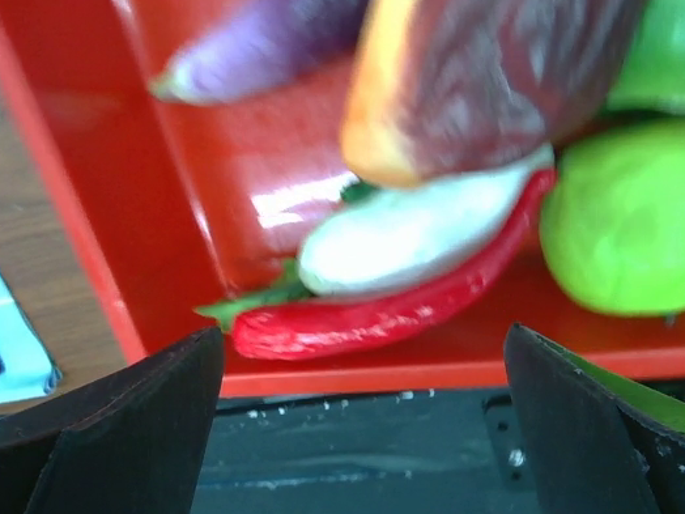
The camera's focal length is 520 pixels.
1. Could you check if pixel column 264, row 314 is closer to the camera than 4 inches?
nope
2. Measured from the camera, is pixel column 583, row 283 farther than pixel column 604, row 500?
yep
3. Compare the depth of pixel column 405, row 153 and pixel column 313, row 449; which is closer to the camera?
Pixel column 405, row 153 is nearer.
